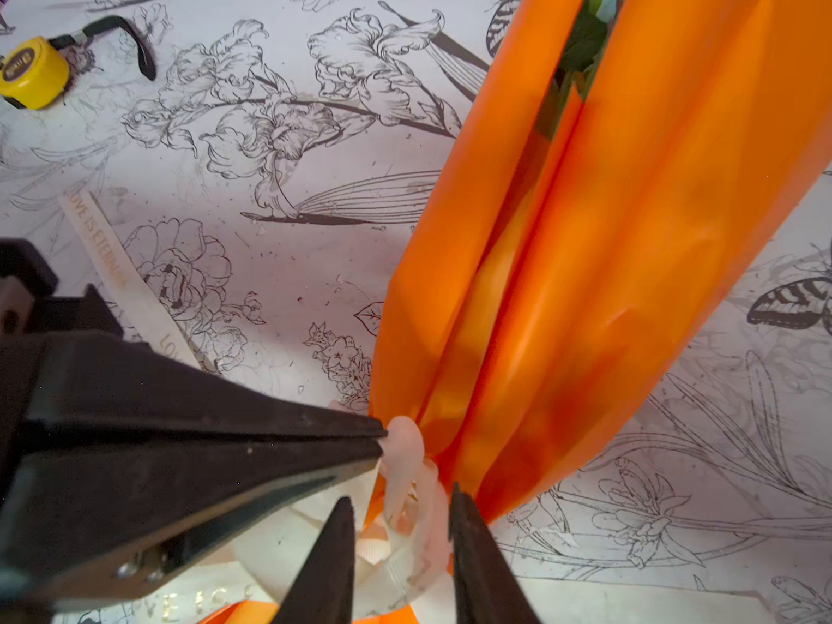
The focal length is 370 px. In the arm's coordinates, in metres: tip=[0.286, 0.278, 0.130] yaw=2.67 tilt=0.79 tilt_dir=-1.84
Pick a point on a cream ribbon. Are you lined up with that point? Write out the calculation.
Cream ribbon: at (404, 453)
Where the gripper would land if lowered vertically: (412, 501)
Error right in the picture ≈ -0.002 m
Error up in the picture ≈ 0.013 m
Picture right, in the arm's axes = (cos(yaw), sin(yaw)) = (cos(2.67), sin(2.67)) = (-0.891, 0.454)
Picture up, in the arm's axes = (-sin(yaw), cos(yaw)) = (-0.454, -0.891)
Move = error right · picture right + error up · picture up = -0.002 · (-0.891, 0.454) + 0.013 · (-0.454, -0.891) = (-0.004, -0.012) m
Target = tip + move = (0.286, 0.278) + (-0.004, -0.012) = (0.282, 0.266) m
Length of the move = √((-0.004)² + (-0.012)²) = 0.013 m
Lined up (within 0.02 m)? 0.013 < 0.02, so yes
